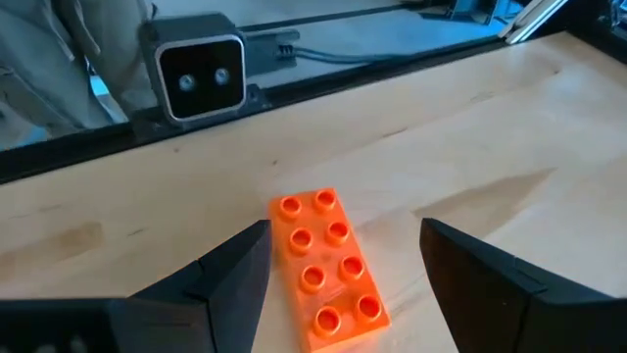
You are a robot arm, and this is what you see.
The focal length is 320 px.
Check whether the distance from the camera to point (270,327) is below 290 mm. Write 1 for yes and 0 for no. Answer: 1
Is point (266,92) nearer than 160 mm to the camera or not? Write 1 for yes and 0 for no. Answer: 0
point (249,272) further from lens than point (334,249)
Write 1 for yes and 0 for no. Answer: 0
Estimate the distance from the camera to point (162,32). Answer: Around 147 mm.
